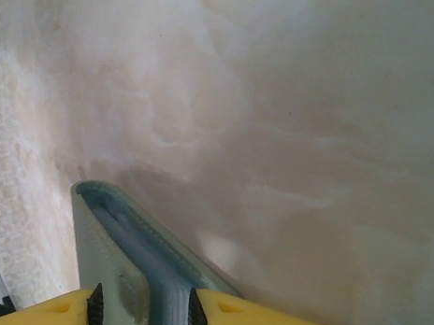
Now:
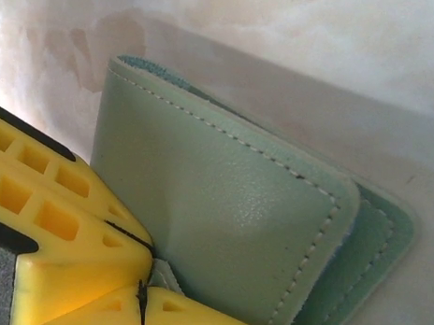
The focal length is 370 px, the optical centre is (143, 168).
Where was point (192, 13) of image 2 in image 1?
[132, 170]
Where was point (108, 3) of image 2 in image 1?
[92, 153]
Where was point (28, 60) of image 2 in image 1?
[57, 181]
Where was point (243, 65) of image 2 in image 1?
[161, 209]
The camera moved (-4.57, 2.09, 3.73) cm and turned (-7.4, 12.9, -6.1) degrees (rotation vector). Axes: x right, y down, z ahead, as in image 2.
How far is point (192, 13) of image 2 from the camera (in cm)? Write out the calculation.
Match in image 1: (132, 170)
Lens distortion: small
Corrected for the turn = (132, 170) rotated by (7.4, -12.9, 6.1) degrees = (49, 115)
Disparity in x = 49 - 192 = -143 px
Pixels from centre = 49 - 143 = -94 px
Depth = (focal length * move right - pixels from centre * move ahead) / disparity = (370 * (-4.57) - (-94) * 3.73) / (-143) = (-1690.9 - (-350.62)) / (-143) = -1340.28 / (-143) = 9.4 cm
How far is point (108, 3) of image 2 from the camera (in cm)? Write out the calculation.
Match in image 1: (92, 153)
Lens distortion: small
Corrected for the turn = (92, 153) rotated by (7.4, -12.9, 6.1) degrees = (6, 92)
Disparity in x = 6 - 108 = -102 px
Pixels from centre = 6 - 143 = -137 px
Depth = (focal length * move right - pixels from centre * move ahead) / disparity = (370 * (-4.57) - (-137) * 3.73) / (-102) = (-1690.9 - (-511.01)) / (-102) = -1179.89 / (-102) = 11.6 cm
